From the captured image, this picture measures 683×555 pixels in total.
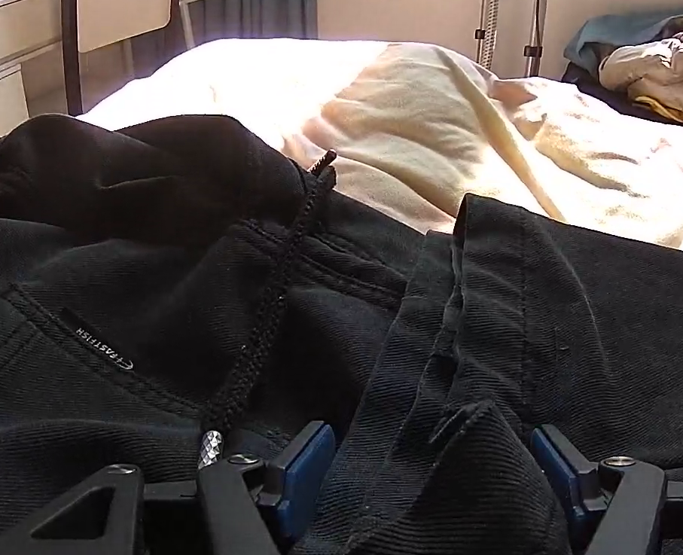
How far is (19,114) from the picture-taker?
1.046 meters

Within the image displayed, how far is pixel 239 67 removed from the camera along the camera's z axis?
0.513 metres

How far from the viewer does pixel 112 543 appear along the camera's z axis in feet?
0.230

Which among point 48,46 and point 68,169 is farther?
point 48,46

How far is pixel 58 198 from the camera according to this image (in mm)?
248

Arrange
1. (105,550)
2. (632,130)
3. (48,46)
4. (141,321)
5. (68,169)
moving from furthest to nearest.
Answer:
(48,46), (632,130), (68,169), (141,321), (105,550)

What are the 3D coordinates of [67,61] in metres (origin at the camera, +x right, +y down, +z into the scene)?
(-0.630, -0.480, 1.096)

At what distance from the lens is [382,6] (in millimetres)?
1617

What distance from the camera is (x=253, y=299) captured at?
211 millimetres

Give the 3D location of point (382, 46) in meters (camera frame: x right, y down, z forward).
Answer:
(0.035, -0.228, 0.525)

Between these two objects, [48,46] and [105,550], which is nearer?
[105,550]

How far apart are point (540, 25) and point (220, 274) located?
4.090 ft

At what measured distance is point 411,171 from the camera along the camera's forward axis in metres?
0.370

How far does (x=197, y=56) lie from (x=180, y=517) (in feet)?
1.826

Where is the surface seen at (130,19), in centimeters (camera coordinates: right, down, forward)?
(-52.6, -61.4, 119.3)

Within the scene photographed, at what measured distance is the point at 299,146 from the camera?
40.9 centimetres

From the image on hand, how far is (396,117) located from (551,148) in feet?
0.405

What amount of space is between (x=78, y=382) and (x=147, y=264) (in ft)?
0.229

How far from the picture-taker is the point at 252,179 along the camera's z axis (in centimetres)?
25.5

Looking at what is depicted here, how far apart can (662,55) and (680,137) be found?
2.291ft

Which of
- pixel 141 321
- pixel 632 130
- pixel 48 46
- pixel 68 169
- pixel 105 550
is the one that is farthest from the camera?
pixel 48 46

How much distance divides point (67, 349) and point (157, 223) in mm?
89

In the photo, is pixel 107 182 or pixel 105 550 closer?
pixel 105 550
